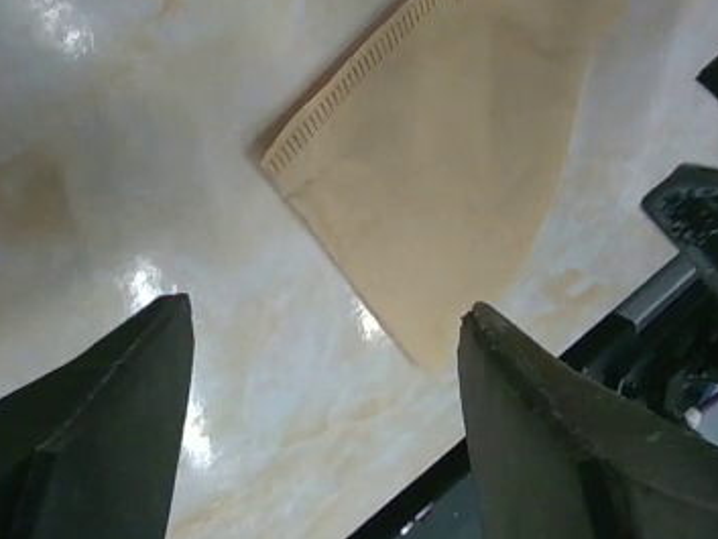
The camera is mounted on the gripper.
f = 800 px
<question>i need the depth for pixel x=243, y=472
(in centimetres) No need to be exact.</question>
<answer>about 22 cm</answer>
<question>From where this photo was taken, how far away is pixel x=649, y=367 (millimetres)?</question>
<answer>about 403 mm</answer>
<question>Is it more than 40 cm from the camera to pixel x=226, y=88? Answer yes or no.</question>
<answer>no</answer>
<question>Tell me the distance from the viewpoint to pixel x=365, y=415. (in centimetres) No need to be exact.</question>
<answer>about 25 cm</answer>
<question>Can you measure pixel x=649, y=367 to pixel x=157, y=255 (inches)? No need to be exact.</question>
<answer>about 12 in</answer>
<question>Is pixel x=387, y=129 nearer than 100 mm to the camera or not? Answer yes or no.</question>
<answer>no</answer>
